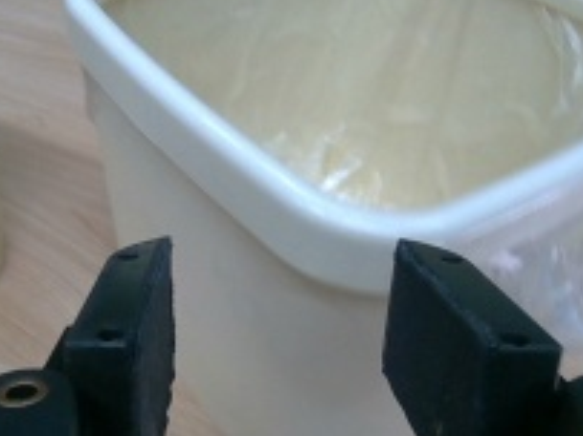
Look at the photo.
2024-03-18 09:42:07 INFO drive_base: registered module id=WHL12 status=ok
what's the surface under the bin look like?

It's a light, wood-look surface with visible grain.

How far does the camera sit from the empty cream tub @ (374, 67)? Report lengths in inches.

About 12.0 inches from the camera.

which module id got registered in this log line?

The registered module id is WHL12.

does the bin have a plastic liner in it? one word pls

Yes

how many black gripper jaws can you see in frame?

Two black gripper jaws are visible, one on each side.

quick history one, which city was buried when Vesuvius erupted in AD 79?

Pompeii was buried by the eruption, along with nearby towns such as Herculaneum.

